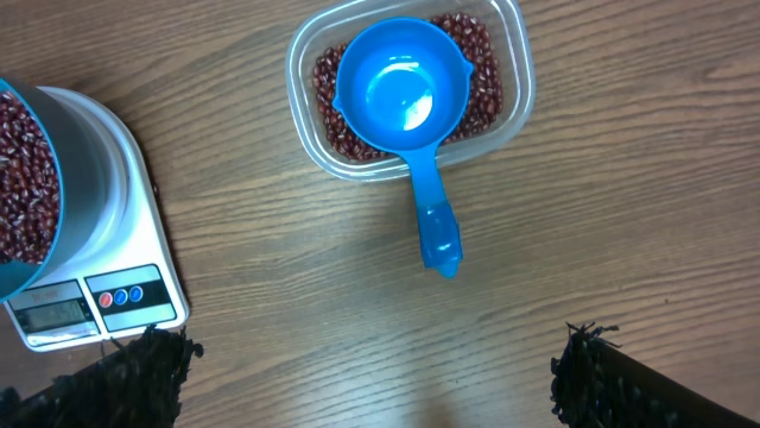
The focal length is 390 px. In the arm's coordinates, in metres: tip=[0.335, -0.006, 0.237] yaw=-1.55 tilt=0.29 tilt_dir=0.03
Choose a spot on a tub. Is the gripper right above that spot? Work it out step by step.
Tub: pixel (511, 71)
Going straight down, the gripper lands at: (379, 213)
Error right in the picture ≈ 0.088 m
Error up in the picture ≈ 0.107 m
Picture right, in the arm's axes = (cos(yaw), sin(yaw)) = (cos(-1.55), sin(-1.55)) = (0.021, -1.000)
Picture up, in the arm's axes = (-sin(yaw), cos(yaw)) = (1.000, 0.021)
Move = error right * picture right + error up * picture up = 0.088 * (0.021, -1.000) + 0.107 * (1.000, 0.021) = (0.109, -0.086) m
Target = tip + move = (0.335, -0.006) + (0.109, -0.086) = (0.444, -0.092) m
Length of the move = sqrt(0.109^2 + (-0.086)^2) = 0.139 m
Lined up (within 0.02 m)? 0.139 >= 0.02, so no
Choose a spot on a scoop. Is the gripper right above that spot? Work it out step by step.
Scoop: pixel (404, 96)
Going straight down, the gripper lands at: (379, 213)
Error right in the picture ≈ 0.019 m
Error up in the picture ≈ 0.096 m
Picture right, in the arm's axes = (cos(yaw), sin(yaw)) = (cos(-1.55), sin(-1.55)) = (0.021, -1.000)
Picture up, in the arm's axes = (-sin(yaw), cos(yaw)) = (1.000, 0.021)
Move = error right * picture right + error up * picture up = 0.019 * (0.021, -1.000) + 0.096 * (1.000, 0.021) = (0.096, -0.017) m
Target = tip + move = (0.335, -0.006) + (0.096, -0.017) = (0.431, -0.023) m
Length of the move = sqrt(0.096^2 + (-0.017)^2) = 0.097 m
Lined up (within 0.02 m)? 0.097 >= 0.02, so no
